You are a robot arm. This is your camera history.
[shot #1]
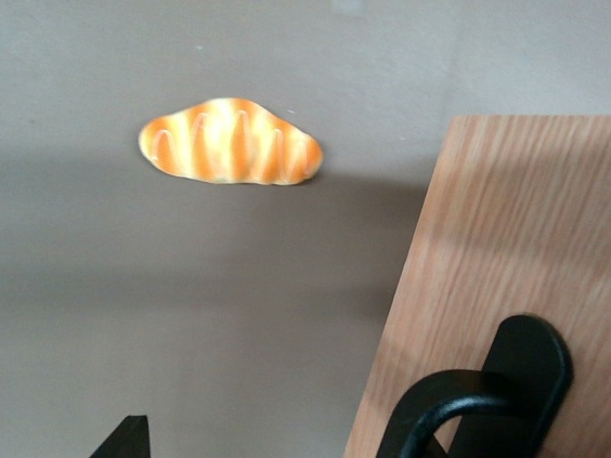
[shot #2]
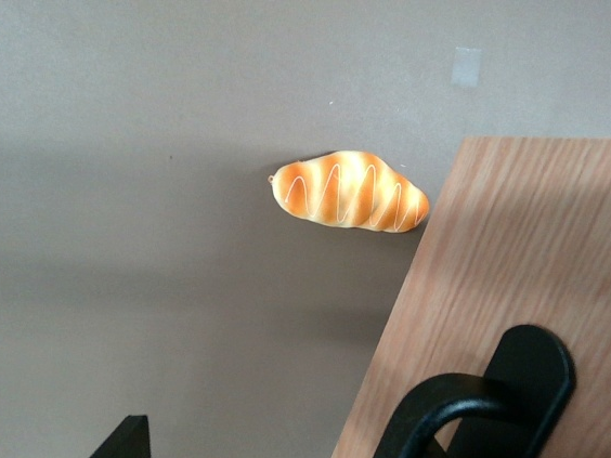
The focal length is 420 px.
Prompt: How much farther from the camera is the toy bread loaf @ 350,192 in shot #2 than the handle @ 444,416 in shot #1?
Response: 0.204 m

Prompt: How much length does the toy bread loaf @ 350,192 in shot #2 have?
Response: 0.134 m

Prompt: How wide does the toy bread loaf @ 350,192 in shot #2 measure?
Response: 0.061 m

